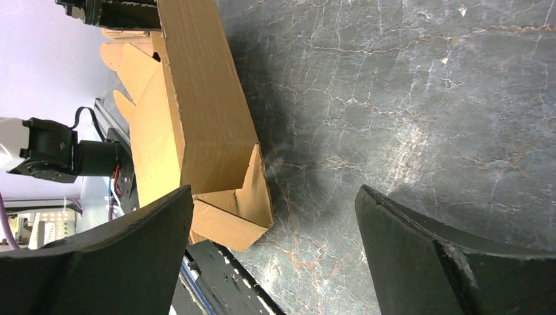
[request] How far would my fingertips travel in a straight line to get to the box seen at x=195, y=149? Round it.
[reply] 5 centimeters
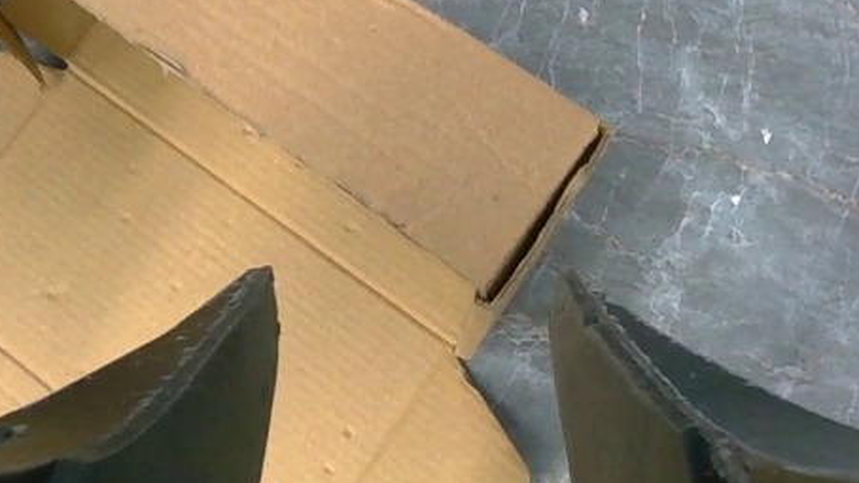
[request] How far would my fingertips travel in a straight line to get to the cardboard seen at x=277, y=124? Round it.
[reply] 5 centimeters
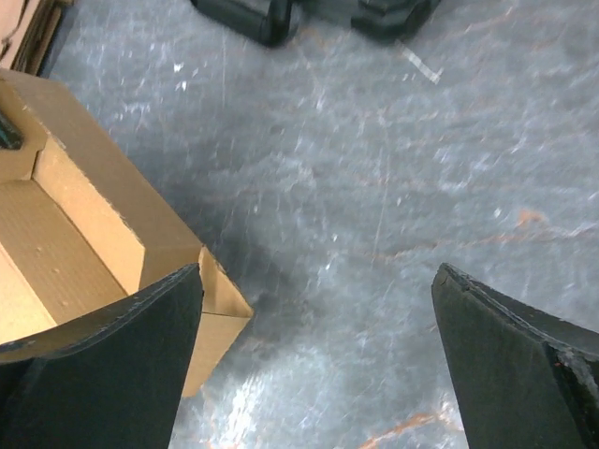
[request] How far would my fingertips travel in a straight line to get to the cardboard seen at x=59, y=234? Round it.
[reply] 25 centimeters
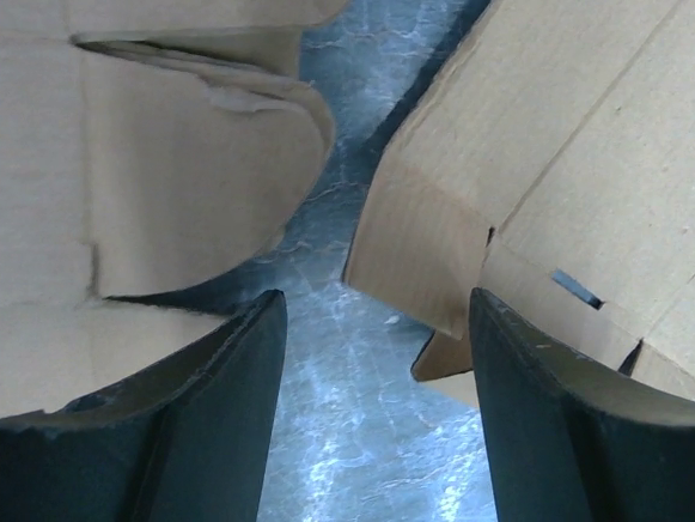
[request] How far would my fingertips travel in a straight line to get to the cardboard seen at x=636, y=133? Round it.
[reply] 10 centimeters
